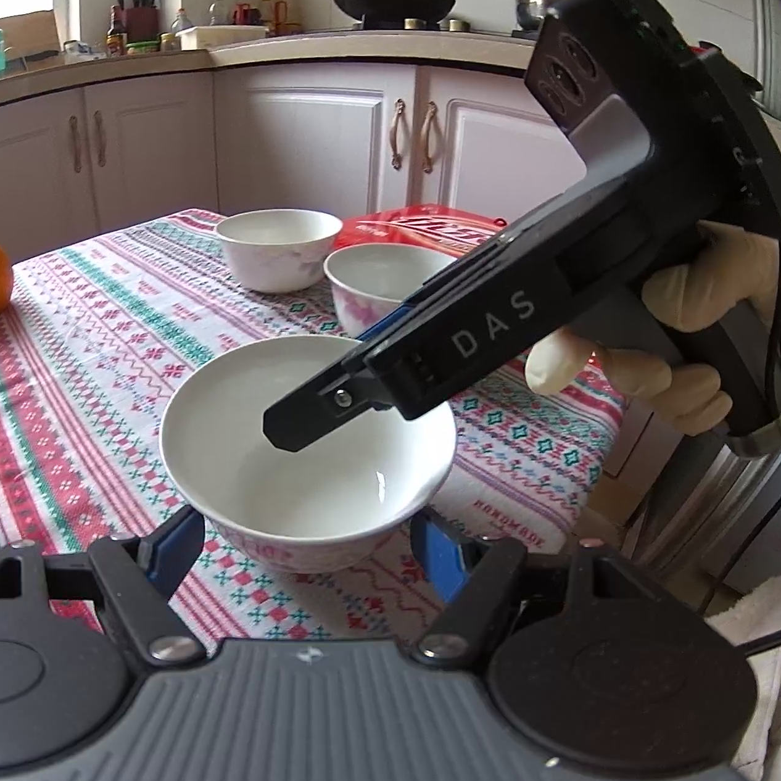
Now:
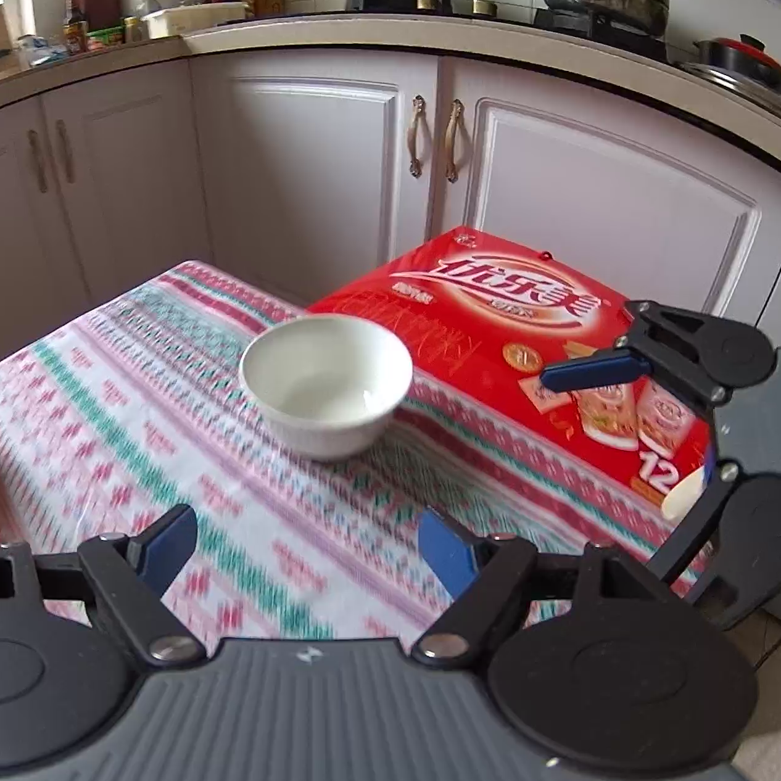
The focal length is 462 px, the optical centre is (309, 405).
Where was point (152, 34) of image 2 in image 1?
[183, 47]
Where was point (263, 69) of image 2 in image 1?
[274, 81]
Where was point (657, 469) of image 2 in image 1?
hidden
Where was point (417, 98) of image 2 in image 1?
[398, 101]
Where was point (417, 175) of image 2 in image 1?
[398, 168]
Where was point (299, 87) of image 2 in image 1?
[303, 96]
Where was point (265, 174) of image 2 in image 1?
[271, 174]
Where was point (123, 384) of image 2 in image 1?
[128, 265]
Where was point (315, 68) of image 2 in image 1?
[317, 79]
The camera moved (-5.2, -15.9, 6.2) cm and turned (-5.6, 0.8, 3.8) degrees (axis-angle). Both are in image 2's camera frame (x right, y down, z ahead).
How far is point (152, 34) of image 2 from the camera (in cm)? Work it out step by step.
Same point in image 1: (183, 47)
Lens distortion: too large to triangulate
Depth by eye ≈ 78.2 cm
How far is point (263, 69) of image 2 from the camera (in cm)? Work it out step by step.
Same point in image 1: (274, 81)
Lens distortion: too large to triangulate
Depth by eye ≈ 73.1 cm
